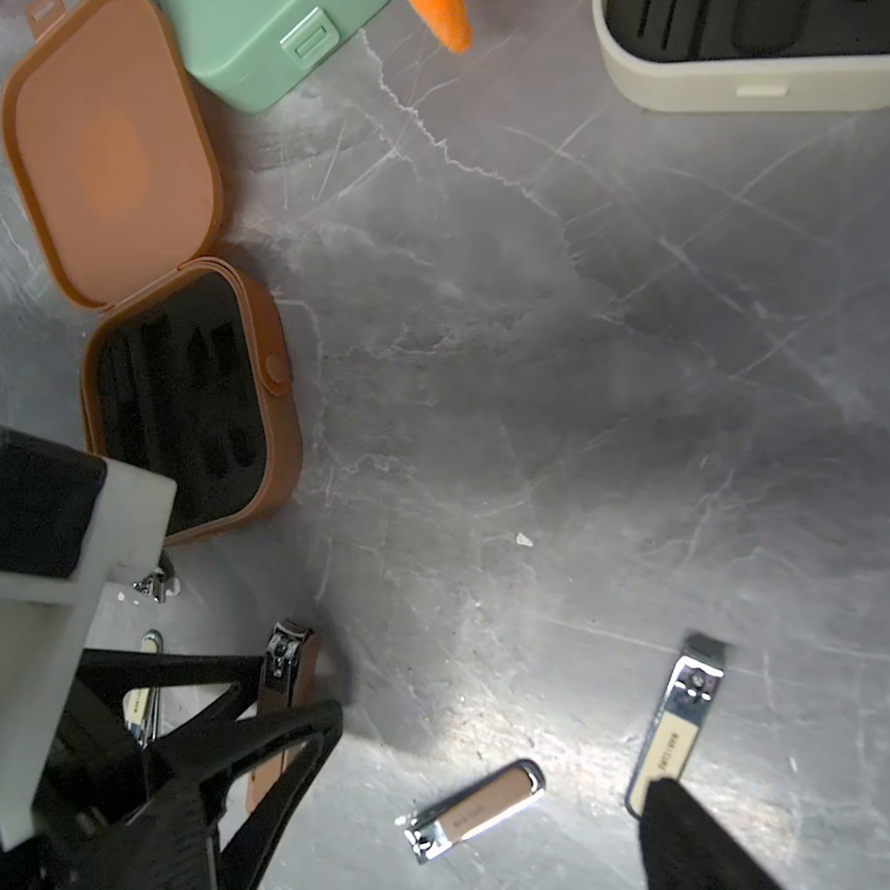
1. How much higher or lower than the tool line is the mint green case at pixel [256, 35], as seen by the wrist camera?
up: 13.6 cm
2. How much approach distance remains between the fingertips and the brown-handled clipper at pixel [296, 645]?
12.1 cm
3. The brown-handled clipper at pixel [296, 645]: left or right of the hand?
left
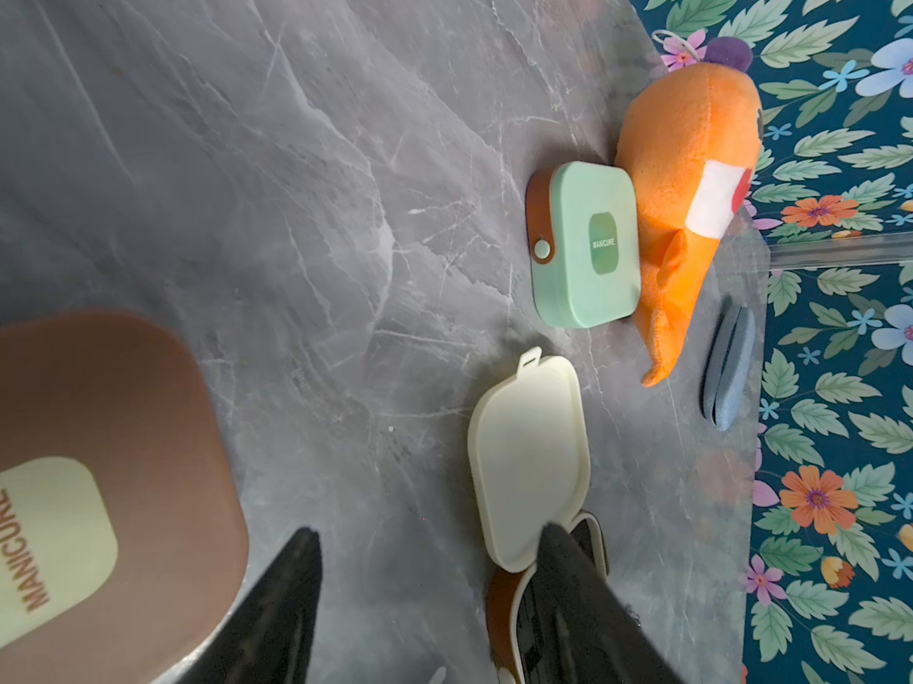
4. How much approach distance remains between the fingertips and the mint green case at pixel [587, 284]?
20.2 cm
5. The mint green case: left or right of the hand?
right
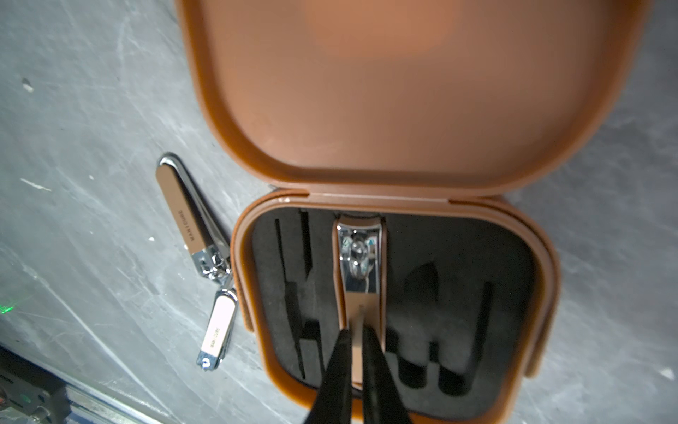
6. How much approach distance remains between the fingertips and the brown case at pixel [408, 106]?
1.0 cm
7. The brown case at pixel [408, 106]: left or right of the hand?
right
